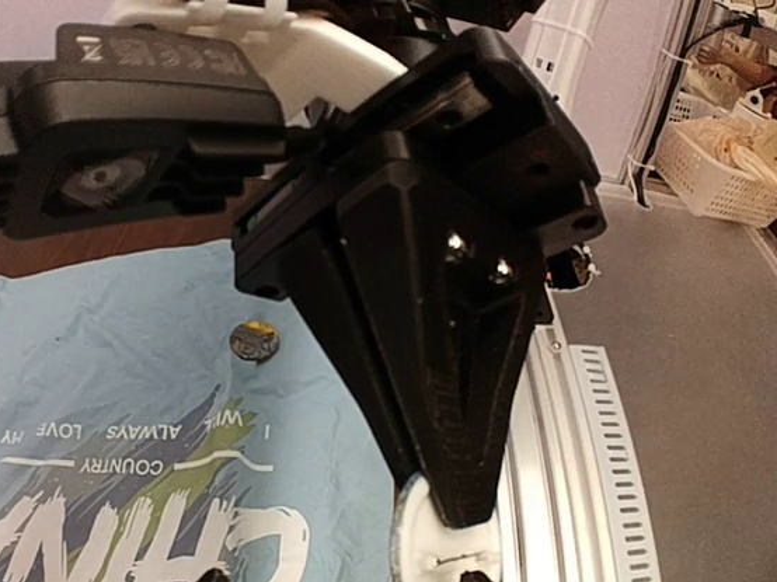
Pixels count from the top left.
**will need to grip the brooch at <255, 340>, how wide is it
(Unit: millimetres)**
45 millimetres.

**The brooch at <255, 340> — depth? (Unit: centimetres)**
41 centimetres.

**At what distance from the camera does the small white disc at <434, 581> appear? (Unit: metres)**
0.09 metres.

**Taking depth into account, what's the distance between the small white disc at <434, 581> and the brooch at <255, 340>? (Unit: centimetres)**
34 centimetres.

